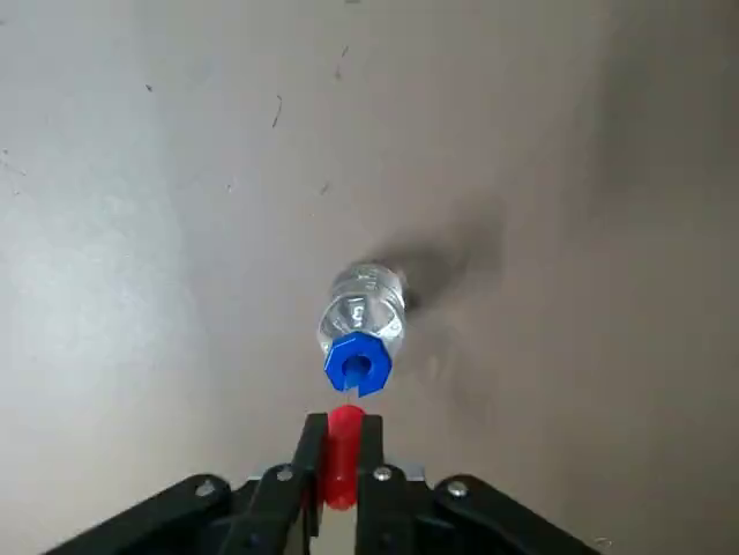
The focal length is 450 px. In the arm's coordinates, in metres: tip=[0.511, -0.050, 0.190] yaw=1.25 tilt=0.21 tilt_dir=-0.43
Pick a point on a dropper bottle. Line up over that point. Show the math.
Dropper bottle: pixel (368, 305)
Going straight down, the gripper lands at: (360, 313)
Gap right in the image ~ 0.004 m
Gap up in the image ~ -0.001 m
Image right, in the arm's axes = (cos(yaw), sin(yaw)) = (cos(1.25), sin(1.25)) = (0.315, 0.949)
Image up, in the arm's axes = (-sin(yaw), cos(yaw)) = (-0.949, 0.315)
Move = gap right * image right + gap up * image up = 0.004 * (0.315, 0.949) + (-0.001) * (-0.949, 0.315) = (0.002, 0.003) m
Target = tip + move = (0.511, -0.050) + (0.002, 0.003) = (0.513, -0.047) m
Length of the move = sqrt(0.002**2 + 0.003**2) = 0.004 m
Lined up already (within 0.02 m)? 0.004 < 0.02, so yes
